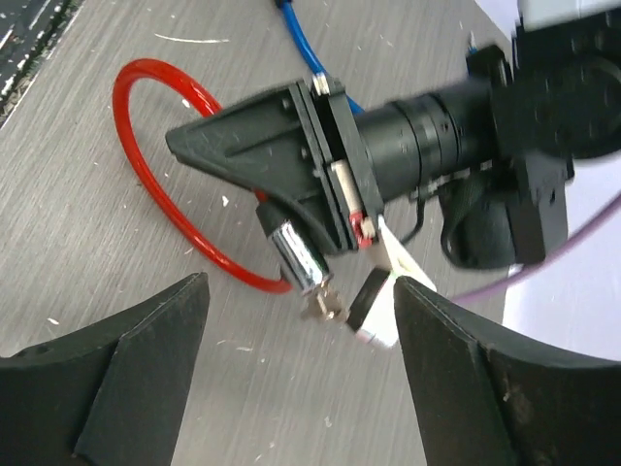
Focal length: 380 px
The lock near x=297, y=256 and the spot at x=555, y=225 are 15 centimeters apart.
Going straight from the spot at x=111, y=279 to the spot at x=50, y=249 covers 5 centimeters.
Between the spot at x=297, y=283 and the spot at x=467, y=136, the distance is 13 centimeters.
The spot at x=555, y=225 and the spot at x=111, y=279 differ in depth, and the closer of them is the spot at x=555, y=225.
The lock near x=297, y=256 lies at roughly 22 centimeters from the camera.
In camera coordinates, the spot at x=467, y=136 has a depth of 22 centimeters.
